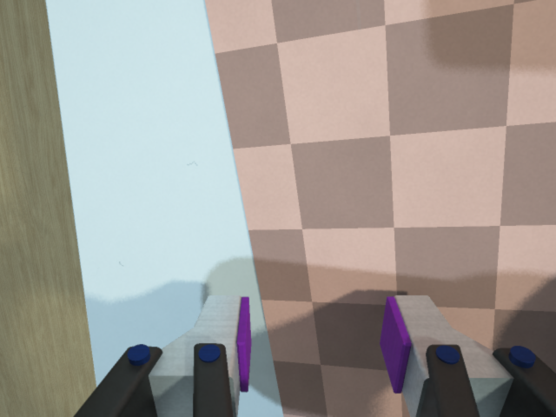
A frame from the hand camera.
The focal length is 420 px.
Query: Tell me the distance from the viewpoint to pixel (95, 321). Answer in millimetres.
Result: 152
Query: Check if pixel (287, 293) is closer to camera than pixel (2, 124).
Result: yep
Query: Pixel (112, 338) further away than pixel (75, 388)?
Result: nope
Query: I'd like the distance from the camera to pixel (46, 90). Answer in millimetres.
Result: 883
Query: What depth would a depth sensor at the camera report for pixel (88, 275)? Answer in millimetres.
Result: 143
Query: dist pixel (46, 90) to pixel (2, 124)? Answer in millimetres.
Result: 169
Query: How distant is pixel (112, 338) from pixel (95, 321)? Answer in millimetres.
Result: 9
